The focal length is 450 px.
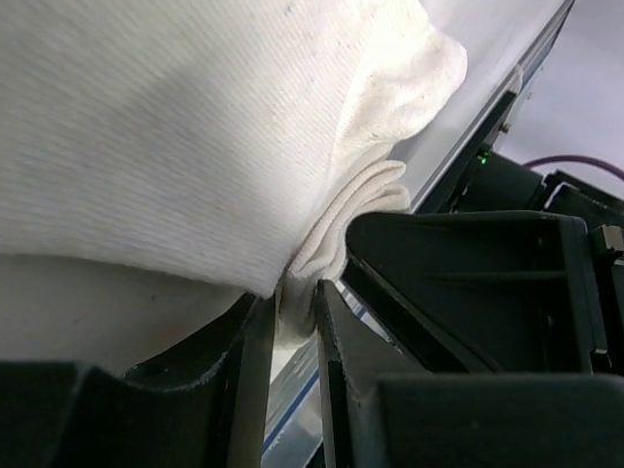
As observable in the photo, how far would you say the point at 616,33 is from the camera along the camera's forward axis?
512 millimetres

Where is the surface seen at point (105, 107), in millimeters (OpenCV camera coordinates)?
(-31, -19, 66)

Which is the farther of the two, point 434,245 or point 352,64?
point 434,245

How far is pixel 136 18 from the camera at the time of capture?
0.063 m

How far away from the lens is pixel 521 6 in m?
0.289

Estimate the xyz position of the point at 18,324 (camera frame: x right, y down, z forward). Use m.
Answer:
(-0.048, 0.015, 0.073)

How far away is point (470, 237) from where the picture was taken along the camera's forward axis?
0.168 meters

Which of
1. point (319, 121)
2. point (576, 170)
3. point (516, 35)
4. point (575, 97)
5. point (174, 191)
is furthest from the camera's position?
point (576, 170)

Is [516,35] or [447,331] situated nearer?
[447,331]

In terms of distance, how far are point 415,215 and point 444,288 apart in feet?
0.099

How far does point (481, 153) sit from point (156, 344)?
348 mm

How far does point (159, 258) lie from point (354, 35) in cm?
7.4

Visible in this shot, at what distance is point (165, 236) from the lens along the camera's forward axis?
0.087m

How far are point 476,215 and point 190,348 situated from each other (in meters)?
0.122

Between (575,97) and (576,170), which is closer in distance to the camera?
(575,97)

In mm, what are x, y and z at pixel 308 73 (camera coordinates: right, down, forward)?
(-1, -37, 104)

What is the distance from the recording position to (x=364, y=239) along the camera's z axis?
170 millimetres

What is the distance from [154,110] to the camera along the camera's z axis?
7.4 centimetres

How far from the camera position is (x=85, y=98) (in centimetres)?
6.3

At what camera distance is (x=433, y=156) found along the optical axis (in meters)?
0.306

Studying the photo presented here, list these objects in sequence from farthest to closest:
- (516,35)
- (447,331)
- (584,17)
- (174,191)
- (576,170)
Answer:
(576,170) → (584,17) → (516,35) → (447,331) → (174,191)

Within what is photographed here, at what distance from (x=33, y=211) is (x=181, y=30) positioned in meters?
0.035

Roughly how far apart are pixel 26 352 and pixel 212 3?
0.068m
